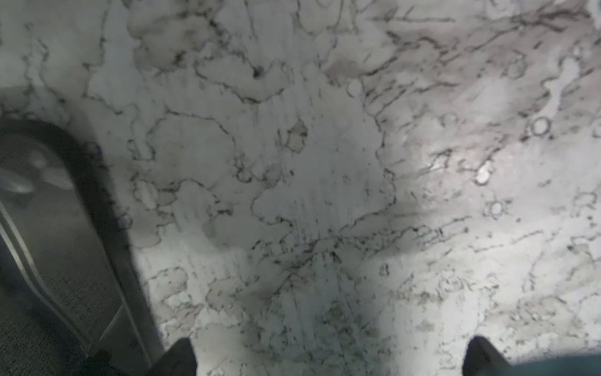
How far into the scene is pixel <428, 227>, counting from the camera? 112 mm
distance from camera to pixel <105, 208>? 113 mm
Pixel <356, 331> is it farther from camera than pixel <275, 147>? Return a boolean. True
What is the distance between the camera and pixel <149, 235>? 118 mm
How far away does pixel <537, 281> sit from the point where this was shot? 121 mm
